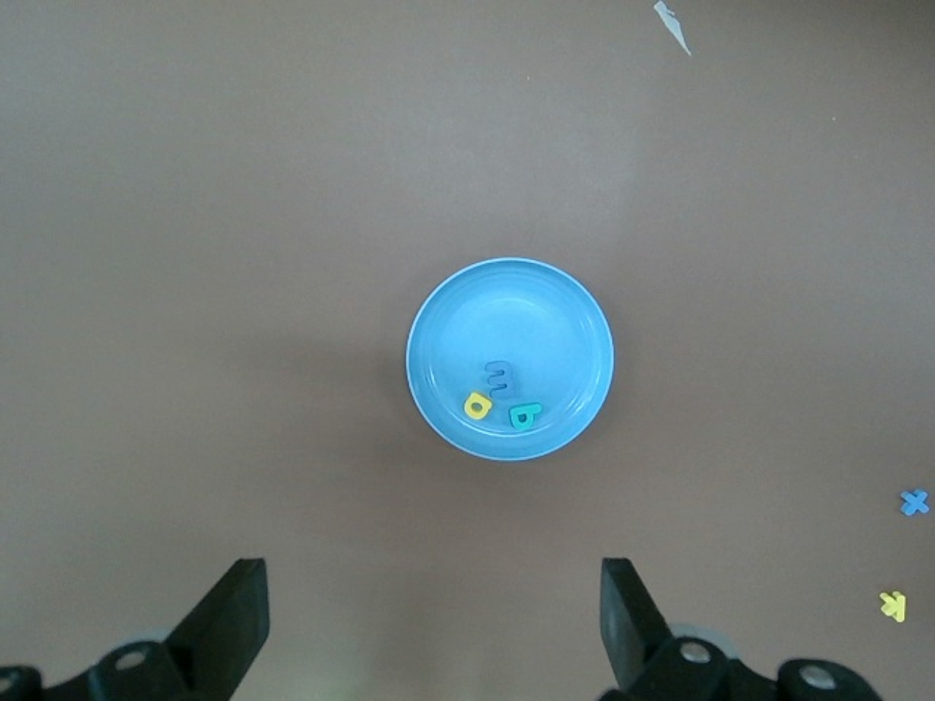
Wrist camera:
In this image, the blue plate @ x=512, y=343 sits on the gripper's right.
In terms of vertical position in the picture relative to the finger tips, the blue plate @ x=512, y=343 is further up.
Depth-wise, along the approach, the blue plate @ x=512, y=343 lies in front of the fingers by 15.6 in.
